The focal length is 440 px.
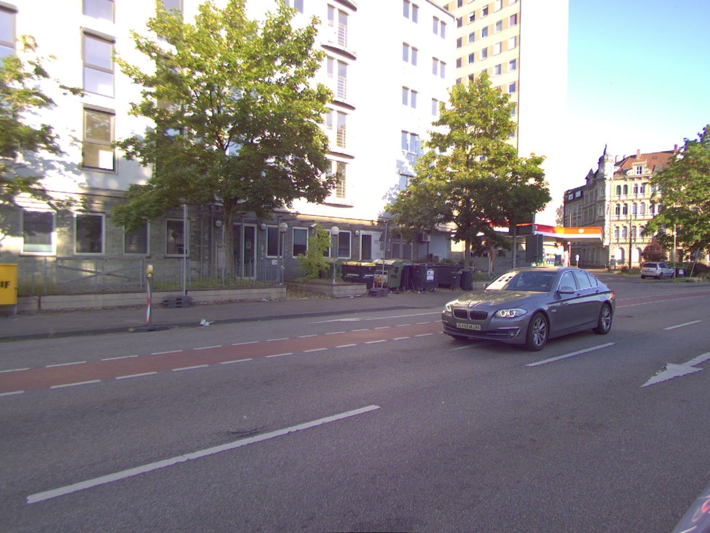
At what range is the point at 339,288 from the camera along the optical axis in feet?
58.0

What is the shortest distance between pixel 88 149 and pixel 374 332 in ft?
56.3

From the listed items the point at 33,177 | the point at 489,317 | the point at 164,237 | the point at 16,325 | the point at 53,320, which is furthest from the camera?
the point at 164,237

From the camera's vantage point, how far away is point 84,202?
1670 cm

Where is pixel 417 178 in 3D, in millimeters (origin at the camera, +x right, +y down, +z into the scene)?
(3631, -4890, 25302)

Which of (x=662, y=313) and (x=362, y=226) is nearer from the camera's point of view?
(x=662, y=313)

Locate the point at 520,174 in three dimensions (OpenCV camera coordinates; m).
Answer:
(8.98, -4.80, 23.49)

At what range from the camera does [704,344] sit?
7.83m

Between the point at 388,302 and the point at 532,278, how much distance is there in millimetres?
6891

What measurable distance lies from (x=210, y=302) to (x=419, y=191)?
38.9 feet

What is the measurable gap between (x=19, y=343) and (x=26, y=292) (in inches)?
171

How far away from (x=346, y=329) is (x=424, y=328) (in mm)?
1778

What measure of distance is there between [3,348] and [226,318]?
471cm

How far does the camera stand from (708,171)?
2014 inches

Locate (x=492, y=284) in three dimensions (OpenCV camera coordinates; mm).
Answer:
(3010, 366, 9493)

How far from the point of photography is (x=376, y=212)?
27018 millimetres

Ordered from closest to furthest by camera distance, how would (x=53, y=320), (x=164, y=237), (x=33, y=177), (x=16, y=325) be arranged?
(x=16, y=325) → (x=53, y=320) → (x=33, y=177) → (x=164, y=237)

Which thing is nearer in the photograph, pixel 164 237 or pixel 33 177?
pixel 33 177

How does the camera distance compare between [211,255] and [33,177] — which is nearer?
[33,177]

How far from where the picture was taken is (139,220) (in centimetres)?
1555

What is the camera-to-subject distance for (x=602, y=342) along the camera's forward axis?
8.09 meters

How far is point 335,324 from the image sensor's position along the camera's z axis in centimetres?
1102

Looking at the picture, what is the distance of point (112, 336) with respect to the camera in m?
9.53
